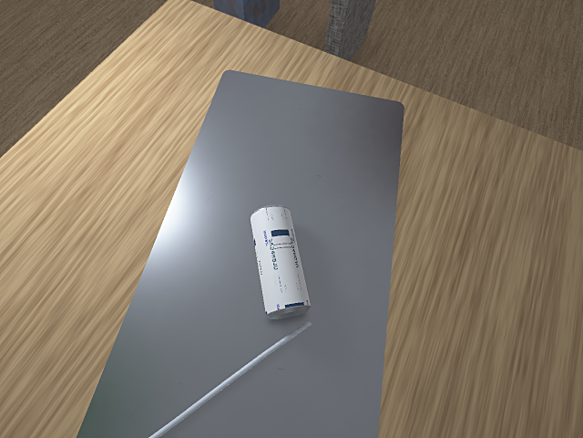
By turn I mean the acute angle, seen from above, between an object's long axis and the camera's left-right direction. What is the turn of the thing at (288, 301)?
roughly 79 deg
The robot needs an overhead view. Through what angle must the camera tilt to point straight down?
roughly 24 deg
